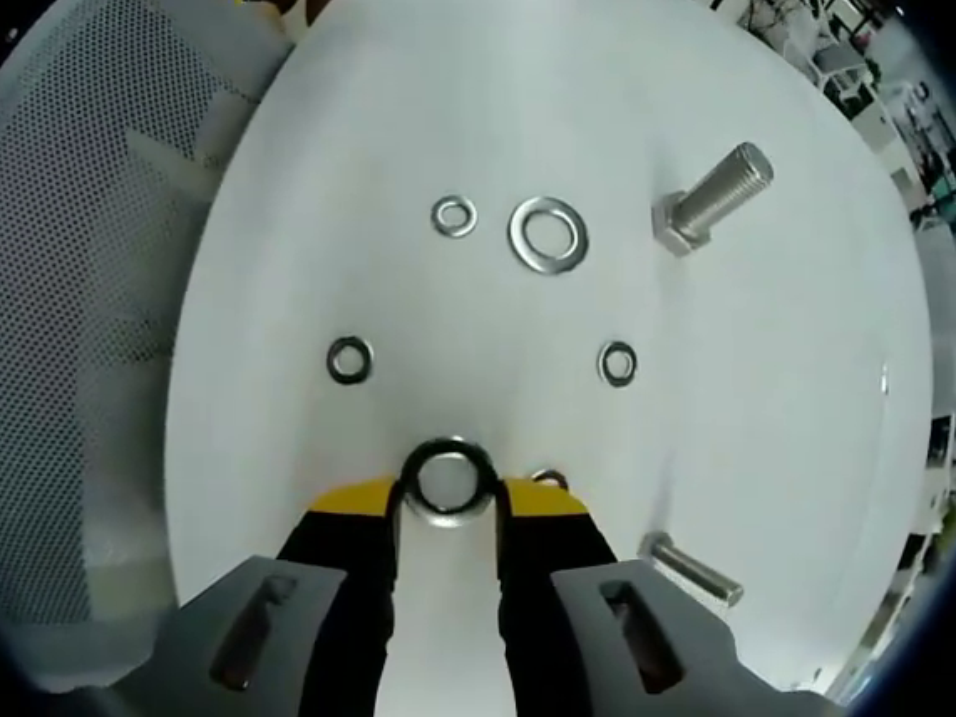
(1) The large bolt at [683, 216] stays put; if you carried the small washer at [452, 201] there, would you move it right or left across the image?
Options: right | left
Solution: right
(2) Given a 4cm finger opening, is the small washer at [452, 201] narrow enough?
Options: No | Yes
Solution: Yes
